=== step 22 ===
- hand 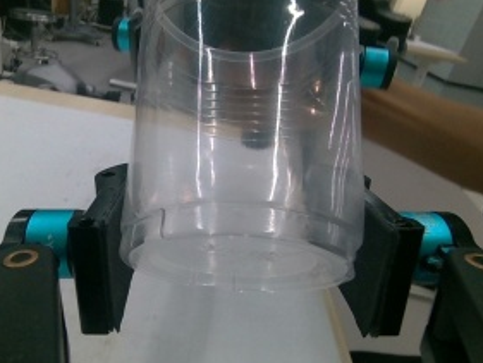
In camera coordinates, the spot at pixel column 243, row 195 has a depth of 78mm.
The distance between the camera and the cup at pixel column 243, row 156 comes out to 81mm.
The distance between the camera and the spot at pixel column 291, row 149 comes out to 82mm.
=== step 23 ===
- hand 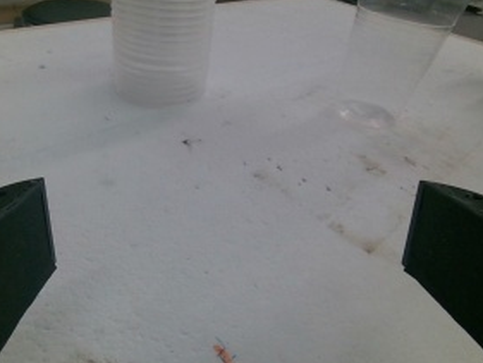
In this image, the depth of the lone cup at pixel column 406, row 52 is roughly 260mm.
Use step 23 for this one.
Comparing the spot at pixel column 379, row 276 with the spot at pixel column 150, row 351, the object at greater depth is the spot at pixel column 379, row 276.
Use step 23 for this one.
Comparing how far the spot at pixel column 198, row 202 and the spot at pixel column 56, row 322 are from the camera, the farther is the spot at pixel column 198, row 202.
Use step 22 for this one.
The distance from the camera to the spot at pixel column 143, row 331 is 225mm.
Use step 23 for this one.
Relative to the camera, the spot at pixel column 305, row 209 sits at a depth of 201mm.
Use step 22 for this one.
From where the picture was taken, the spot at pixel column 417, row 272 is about 89mm away.
